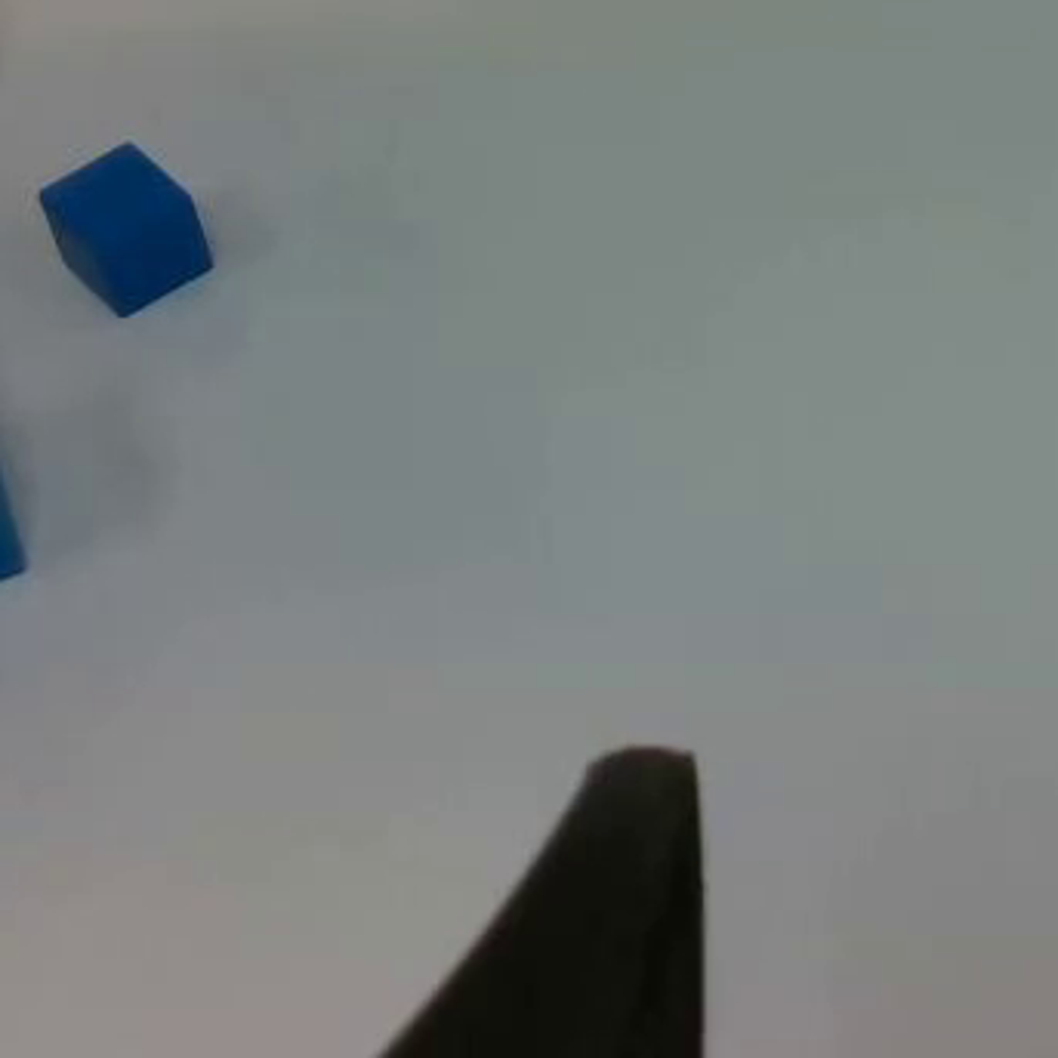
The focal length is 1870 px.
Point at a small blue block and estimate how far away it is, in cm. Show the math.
Position in the image: (128, 232)
Edges: (91, 164), (163, 294)
Apparent size = √((163 − 91)² + (294 − 164)²) = 149 px
Real size ≈ 3.9 cm
Depth = focal length × real size / apparent size = 1870 × 3.9 / 149 = 48.9 cm
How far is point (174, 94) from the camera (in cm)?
57.1
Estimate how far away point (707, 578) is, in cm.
46.0
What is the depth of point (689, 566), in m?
0.462
